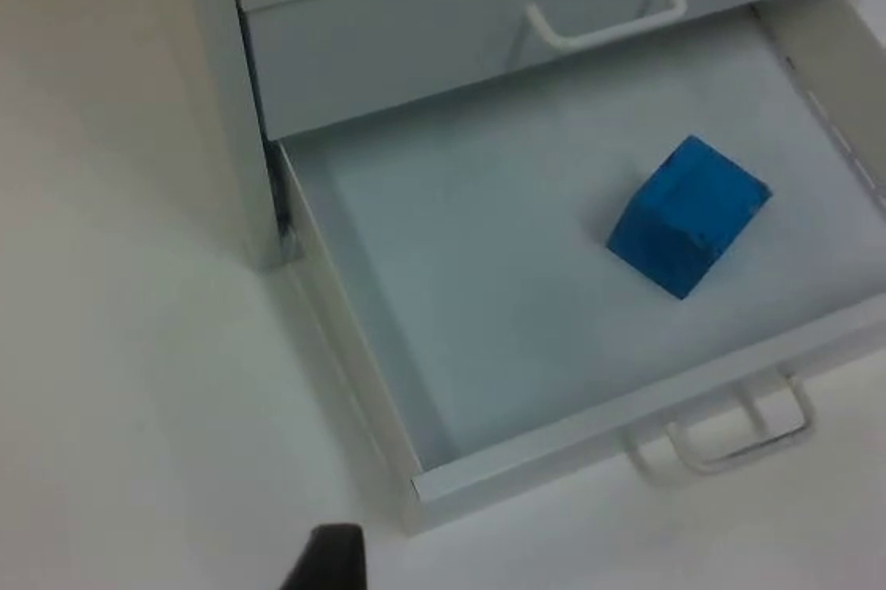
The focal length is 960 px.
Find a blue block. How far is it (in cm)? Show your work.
Pixel: (682, 221)
Endpoints: (641, 269), (730, 162)
Span in pixels = sqrt((730 - 641)**2 + (269 - 162)**2) = 139 px
True span ~ 6.7 cm
Distance from the camera = focal length * true span / span in pixels = 960 * 6.7 / 139 = 46.3 cm
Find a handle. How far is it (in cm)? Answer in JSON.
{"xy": [663, 19], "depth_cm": 42.6}
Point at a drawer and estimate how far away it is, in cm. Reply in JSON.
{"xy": [502, 350], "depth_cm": 48.1}
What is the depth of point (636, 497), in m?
0.452
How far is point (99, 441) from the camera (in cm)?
46.5
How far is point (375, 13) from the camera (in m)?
0.383
